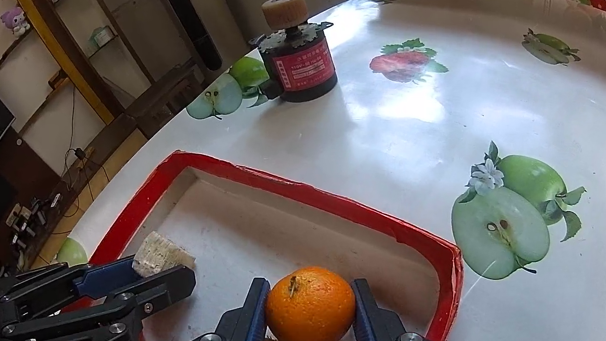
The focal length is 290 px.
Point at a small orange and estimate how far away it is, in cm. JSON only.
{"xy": [311, 307], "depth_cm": 9.4}
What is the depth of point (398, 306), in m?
0.124
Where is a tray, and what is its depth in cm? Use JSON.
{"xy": [246, 222], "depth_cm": 17.6}
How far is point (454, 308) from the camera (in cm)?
9.1
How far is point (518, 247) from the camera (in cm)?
12.0
